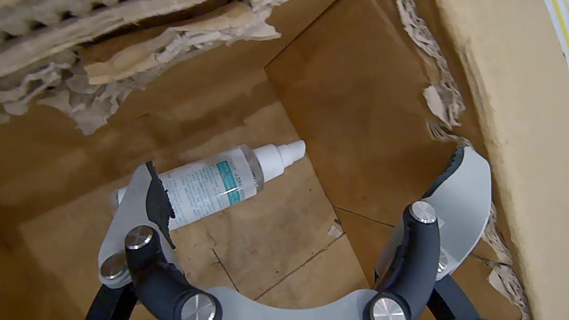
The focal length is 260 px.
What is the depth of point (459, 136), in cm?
10.8
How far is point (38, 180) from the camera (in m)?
0.168
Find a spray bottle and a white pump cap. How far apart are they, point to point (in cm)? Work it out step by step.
Spray bottle: pixel (203, 187), depth ≈ 17.3 cm
White pump cap: pixel (273, 160), depth ≈ 19.6 cm
Gap across the image ≈ 4.6 cm
Depth gap = 19.6 - 17.3 = 2.3 cm
Straight-line distance = sqrt(gap across the image^2 + depth gap^2) = sqrt(4.6^2 + 2.3^2) = 5.1 cm
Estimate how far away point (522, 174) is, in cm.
10.9
